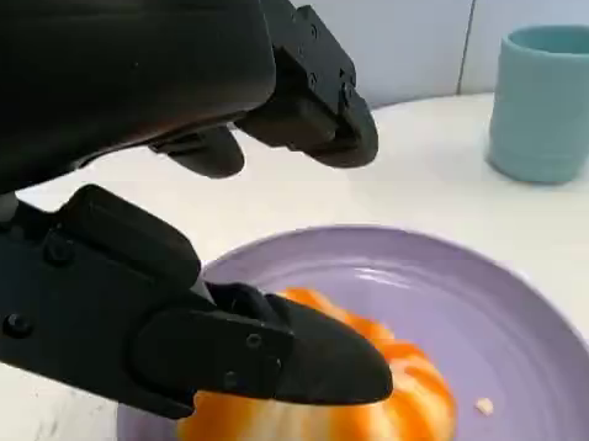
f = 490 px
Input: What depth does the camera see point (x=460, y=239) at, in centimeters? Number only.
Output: 31.8
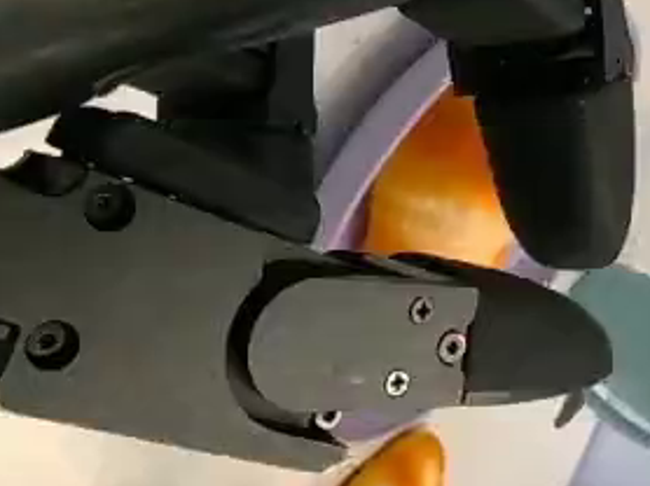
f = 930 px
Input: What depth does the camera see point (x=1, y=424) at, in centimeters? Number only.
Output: 25.6
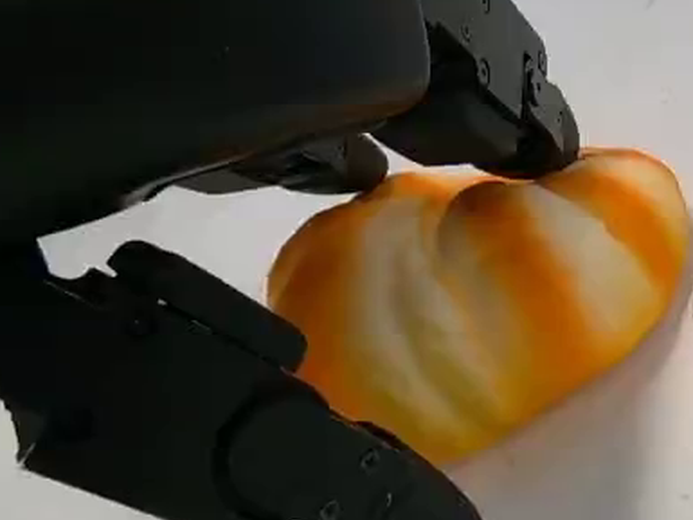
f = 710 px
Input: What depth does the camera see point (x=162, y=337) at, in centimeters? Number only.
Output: 8.9
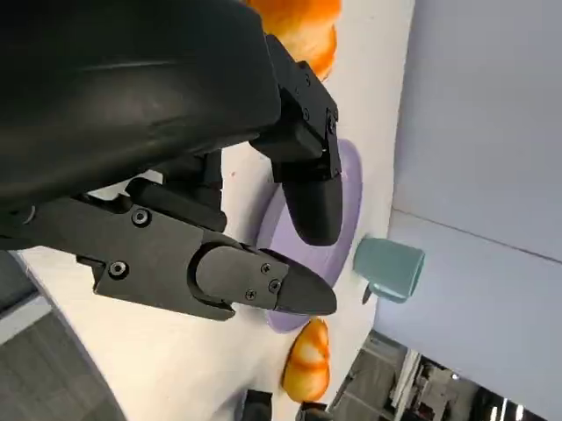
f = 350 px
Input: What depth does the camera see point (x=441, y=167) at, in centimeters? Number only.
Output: 58.1
